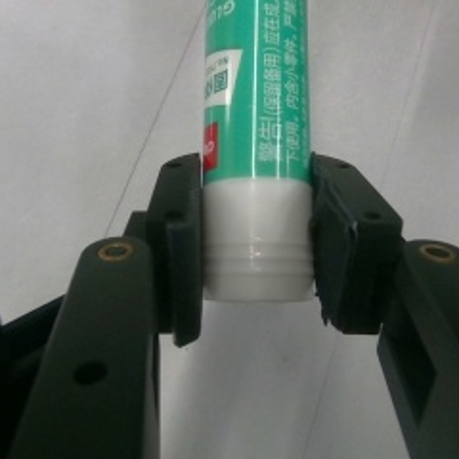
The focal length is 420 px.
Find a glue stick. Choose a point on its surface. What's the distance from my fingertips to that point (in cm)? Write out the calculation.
Where the fingertips would meet: pixel (244, 211), depth ~ 10.8 cm
Glue stick: pixel (257, 251), depth ~ 7.9 cm
Forward = object depth - fingertip depth = 7.9 - 10.8 = -2.9 cm
Right of the fingertips ~ 0.1 cm
Down from the fingertips ~ 0.9 cm
Straight-line distance = sqrt(forward**2 + right**2 + down**2) = sqrt((-2.9)**2 + 0.1**2 + 0.9**2) = 3.0 cm
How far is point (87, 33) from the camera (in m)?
0.17
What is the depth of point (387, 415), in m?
0.14
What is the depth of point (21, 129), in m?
0.16
